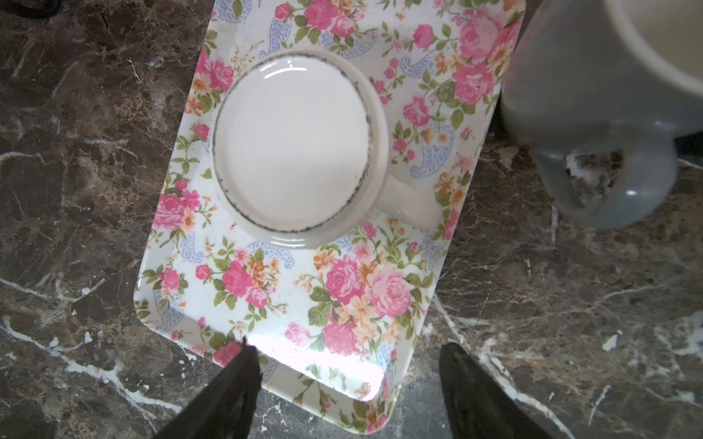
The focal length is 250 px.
- If you walked around to the far side and faced the camera, would the grey mug at (570, 113) be on your right or left relative to the white mug at (293, 152)? Return JSON.
- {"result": "left"}
- From the camera's view, is the claim 'the white mug at (293, 152) is not right of the grey mug at (570, 113)' mistaken? Return JSON.
- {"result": "no"}
